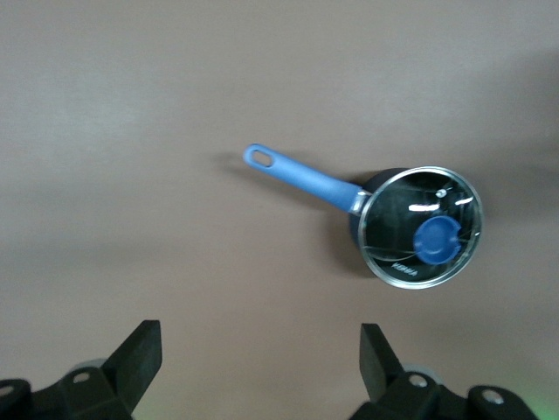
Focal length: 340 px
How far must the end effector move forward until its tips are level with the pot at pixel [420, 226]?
0.25 metres
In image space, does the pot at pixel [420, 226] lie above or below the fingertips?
above
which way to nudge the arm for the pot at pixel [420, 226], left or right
right
